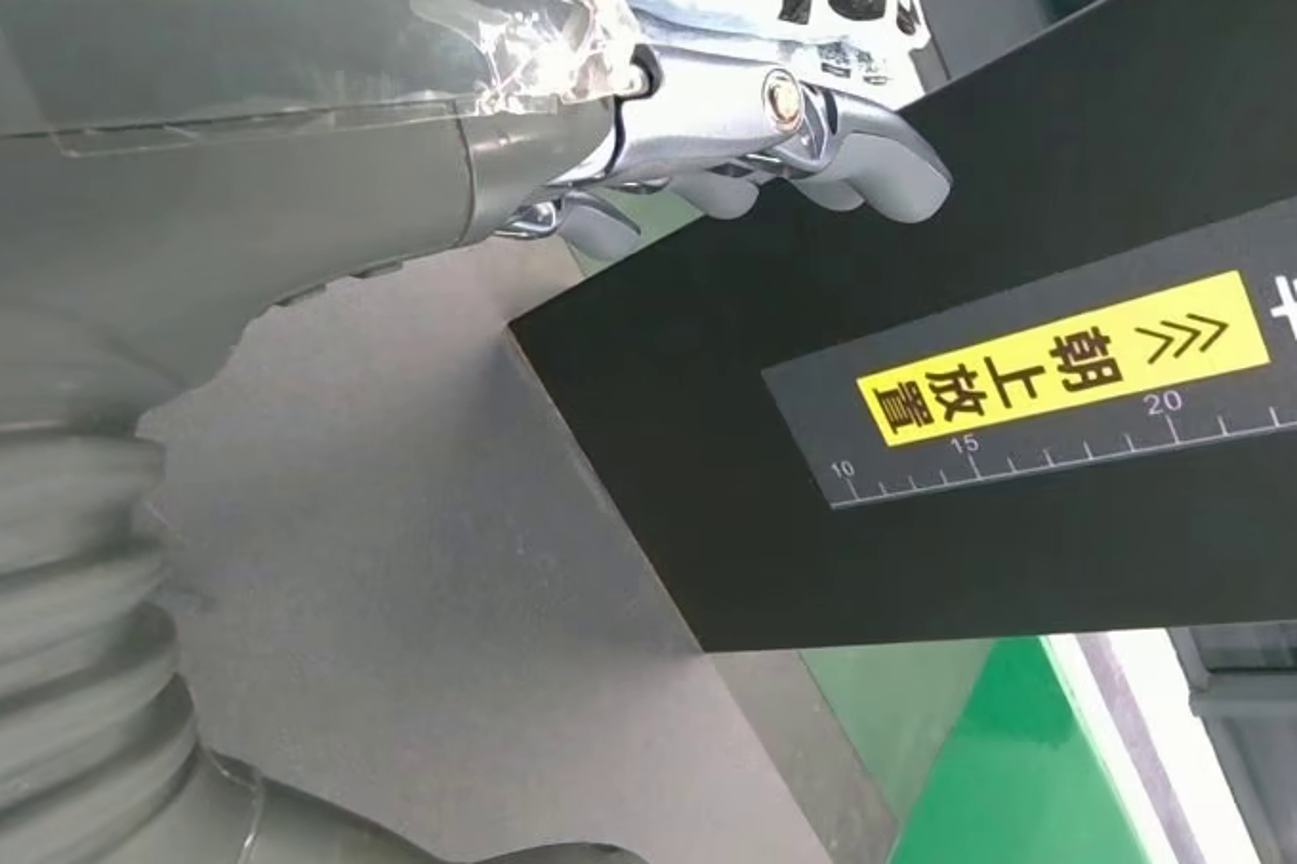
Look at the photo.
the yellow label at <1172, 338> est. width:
1.9cm
